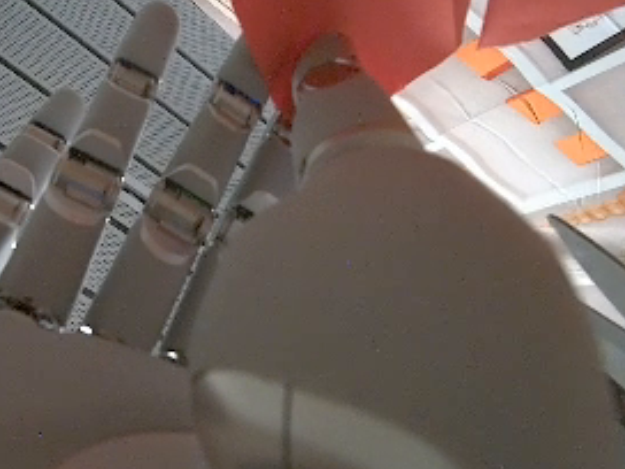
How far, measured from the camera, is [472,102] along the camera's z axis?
32.47 inches

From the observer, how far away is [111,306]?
0.349 ft

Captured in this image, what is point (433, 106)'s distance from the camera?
0.85m

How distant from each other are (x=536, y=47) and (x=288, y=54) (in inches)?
27.10

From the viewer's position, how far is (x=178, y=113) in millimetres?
1513

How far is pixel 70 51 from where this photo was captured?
134.4 centimetres

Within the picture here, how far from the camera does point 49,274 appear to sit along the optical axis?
10.0 centimetres

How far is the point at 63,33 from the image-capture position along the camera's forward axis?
1340 mm

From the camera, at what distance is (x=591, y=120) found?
2.638 feet

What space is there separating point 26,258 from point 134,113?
4.5 centimetres

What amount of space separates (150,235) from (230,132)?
0.113 feet

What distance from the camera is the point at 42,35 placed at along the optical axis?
1.29 m

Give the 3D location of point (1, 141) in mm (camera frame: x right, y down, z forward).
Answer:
(-809, -227, 1176)

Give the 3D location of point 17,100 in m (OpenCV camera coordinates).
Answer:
(-0.788, -0.339, 1.217)

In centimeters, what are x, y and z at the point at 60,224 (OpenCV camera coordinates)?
(-5.7, -0.2, 10.7)
